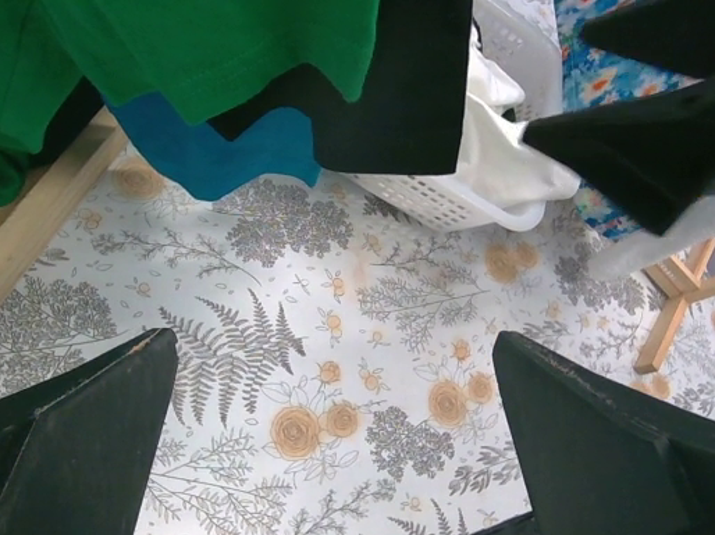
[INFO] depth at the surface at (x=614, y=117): 23.2 centimetres.
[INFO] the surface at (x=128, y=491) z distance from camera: 11.5 centimetres.
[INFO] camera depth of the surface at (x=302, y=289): 46.7 centimetres.
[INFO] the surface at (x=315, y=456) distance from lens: 41.9 centimetres.
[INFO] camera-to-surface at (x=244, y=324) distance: 43.2 centimetres.
